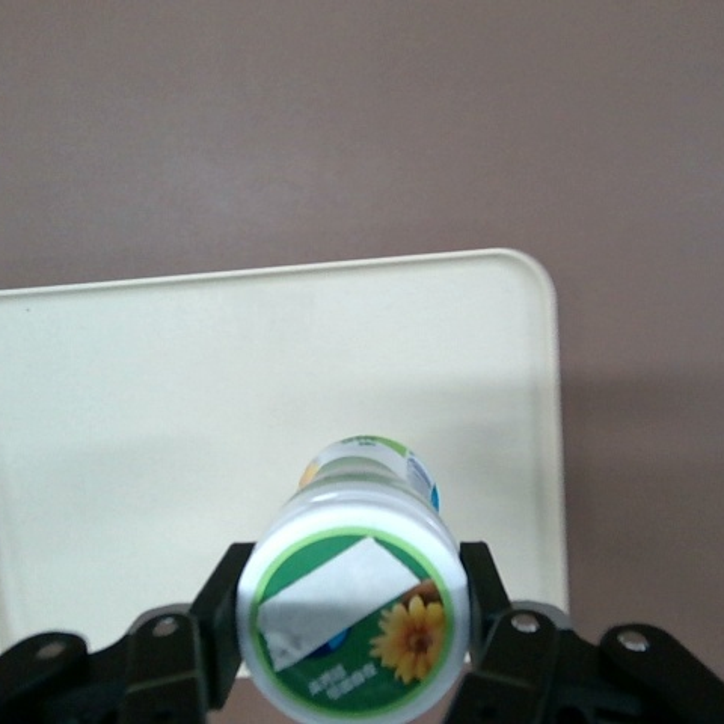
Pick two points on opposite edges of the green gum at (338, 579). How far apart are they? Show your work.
Real size ≈ 5.0 cm
Edge pixels: (240, 579), (466, 579)
Size in the image = 466 − 240 = 226 px
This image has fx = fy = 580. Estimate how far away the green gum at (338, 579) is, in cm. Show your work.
Depth = focal length × real size ÷ size in the image = 580 × 5.0 ÷ 226 = 12.8 cm
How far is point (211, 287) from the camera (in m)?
0.366
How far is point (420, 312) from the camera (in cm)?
36.6
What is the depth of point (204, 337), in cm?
37.1
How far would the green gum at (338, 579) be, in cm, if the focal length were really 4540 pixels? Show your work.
Depth = focal length × real size ÷ size in the image = 4540 × 5.0 ÷ 226 = 100.4 cm
